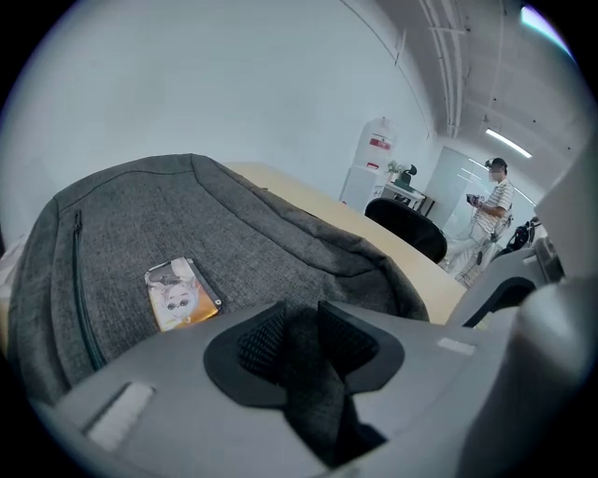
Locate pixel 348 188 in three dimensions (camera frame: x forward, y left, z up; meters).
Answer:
(1.222, -0.441, 0.449)

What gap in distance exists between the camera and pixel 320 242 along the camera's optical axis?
0.468 feet

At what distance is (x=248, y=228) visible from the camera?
142 mm

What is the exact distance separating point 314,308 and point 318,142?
3.332ft

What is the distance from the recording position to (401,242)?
293mm

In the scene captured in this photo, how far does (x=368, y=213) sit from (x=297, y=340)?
0.702 metres

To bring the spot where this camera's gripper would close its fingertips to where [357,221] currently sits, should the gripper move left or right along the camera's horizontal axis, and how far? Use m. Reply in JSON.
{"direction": "right", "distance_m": 0.131}

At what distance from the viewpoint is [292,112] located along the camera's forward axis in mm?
631

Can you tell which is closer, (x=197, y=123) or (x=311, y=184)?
(x=197, y=123)

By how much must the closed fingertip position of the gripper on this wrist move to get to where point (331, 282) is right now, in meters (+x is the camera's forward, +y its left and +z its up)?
(0.009, -0.020, 0.013)

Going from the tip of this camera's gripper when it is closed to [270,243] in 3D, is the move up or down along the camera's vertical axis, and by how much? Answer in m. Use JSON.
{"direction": "up", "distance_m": 0.047}

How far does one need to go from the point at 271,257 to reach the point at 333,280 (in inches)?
2.34

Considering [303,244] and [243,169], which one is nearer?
[303,244]

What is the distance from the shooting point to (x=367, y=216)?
685 mm

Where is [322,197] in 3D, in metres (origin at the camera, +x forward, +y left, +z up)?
(0.416, -0.069, 0.120)

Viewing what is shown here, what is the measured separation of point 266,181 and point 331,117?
770 millimetres

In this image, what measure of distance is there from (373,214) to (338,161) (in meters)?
0.638

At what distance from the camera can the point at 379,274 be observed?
4.80 inches

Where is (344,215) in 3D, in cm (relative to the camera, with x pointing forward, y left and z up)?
(34.0, -11.0, 5.4)

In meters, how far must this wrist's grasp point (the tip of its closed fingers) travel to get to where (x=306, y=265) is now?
0.032

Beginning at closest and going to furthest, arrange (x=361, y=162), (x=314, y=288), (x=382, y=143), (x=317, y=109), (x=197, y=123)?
(x=314, y=288) < (x=197, y=123) < (x=317, y=109) < (x=382, y=143) < (x=361, y=162)

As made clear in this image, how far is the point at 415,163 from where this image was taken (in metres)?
2.030

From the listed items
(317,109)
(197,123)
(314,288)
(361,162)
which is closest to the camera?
(314,288)

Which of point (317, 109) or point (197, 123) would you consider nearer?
point (197, 123)

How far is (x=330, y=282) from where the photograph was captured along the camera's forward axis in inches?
4.70

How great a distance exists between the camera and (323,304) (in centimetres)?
9.4

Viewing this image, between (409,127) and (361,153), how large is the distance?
51.09 inches
